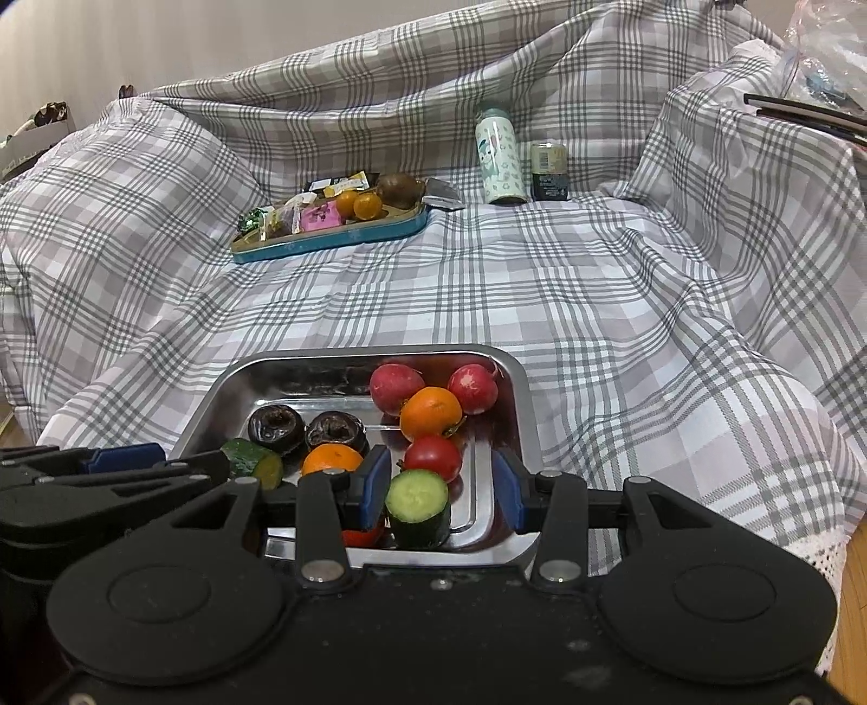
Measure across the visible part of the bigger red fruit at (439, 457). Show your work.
Real size ≈ 3.6 cm
Opposite edges: (407, 448), (461, 464)
Size in the image = sqrt((461 - 407)^2 + (464 - 448)^2) = 56 px
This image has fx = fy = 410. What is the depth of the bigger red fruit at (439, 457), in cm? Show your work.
Distance = focal length * real size / size in the image = 410 * 3.6 / 56 = 26.4 cm
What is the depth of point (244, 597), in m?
0.045
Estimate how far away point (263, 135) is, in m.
0.613
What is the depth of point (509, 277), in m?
0.413
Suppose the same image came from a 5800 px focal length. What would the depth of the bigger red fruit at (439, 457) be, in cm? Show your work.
Distance = focal length * real size / size in the image = 5800 * 3.6 / 56 = 372.9 cm
